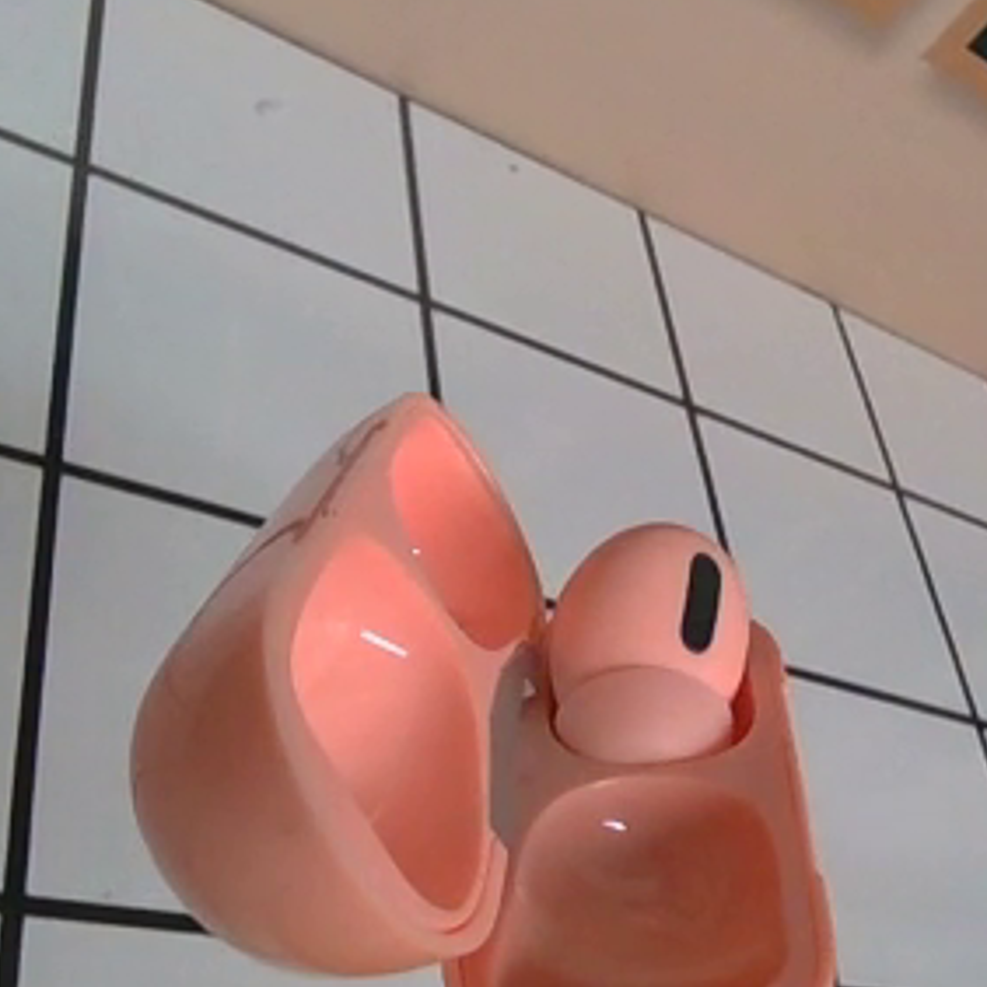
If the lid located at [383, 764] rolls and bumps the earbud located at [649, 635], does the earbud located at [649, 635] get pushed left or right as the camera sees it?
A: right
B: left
A
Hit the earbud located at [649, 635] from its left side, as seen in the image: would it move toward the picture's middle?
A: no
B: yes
A
